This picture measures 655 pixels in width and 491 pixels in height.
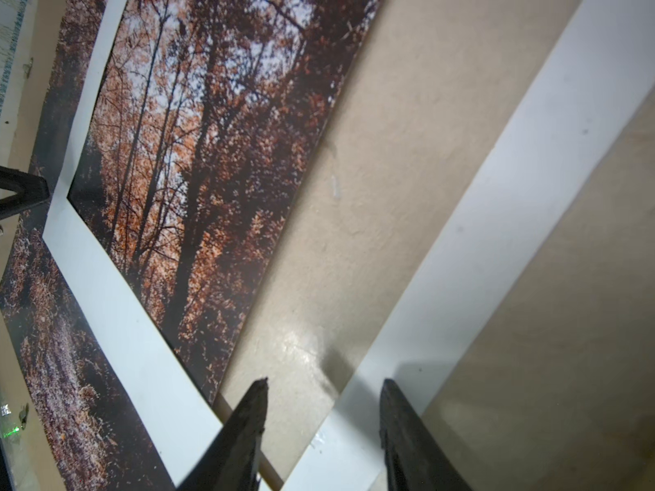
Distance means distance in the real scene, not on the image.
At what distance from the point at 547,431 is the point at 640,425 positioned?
21 millimetres

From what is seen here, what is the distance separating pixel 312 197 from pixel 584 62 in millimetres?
92

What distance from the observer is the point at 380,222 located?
0.343 ft

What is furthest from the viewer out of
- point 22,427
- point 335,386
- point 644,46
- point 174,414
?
point 22,427

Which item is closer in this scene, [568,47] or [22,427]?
[568,47]

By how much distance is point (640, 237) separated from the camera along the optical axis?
2.88 inches

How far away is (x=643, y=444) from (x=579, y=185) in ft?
0.214

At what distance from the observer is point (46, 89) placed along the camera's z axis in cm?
25.6

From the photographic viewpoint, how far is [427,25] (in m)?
0.097

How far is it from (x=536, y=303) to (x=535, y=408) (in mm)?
29

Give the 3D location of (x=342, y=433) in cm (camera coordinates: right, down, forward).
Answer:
(0.6, 7.0, 11.0)

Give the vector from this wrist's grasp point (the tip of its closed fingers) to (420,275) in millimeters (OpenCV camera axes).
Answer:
(35, -39, 3)

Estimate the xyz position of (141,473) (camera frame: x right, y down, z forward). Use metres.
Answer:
(-0.114, 0.130, 0.167)

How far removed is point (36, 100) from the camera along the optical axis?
0.878ft

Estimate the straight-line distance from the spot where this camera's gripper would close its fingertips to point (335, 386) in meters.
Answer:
0.019

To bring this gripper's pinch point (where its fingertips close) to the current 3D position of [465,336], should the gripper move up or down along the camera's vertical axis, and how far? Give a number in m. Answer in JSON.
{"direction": "up", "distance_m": 0.021}

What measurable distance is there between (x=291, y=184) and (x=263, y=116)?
3.6cm

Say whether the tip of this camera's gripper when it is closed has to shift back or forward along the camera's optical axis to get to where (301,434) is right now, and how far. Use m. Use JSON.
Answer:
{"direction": "forward", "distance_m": 0.024}

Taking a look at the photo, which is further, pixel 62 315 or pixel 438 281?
pixel 62 315

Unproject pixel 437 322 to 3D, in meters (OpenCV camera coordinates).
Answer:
(0.038, 0.025, 0.096)

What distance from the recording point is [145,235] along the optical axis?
172 mm

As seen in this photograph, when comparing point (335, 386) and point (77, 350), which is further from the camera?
point (77, 350)

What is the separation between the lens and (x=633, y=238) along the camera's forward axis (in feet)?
0.242

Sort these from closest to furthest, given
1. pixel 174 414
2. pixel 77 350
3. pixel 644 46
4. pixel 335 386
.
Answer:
pixel 644 46
pixel 335 386
pixel 174 414
pixel 77 350

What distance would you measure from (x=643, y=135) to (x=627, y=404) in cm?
6.6

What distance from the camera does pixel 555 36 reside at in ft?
0.264

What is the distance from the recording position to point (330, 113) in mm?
114
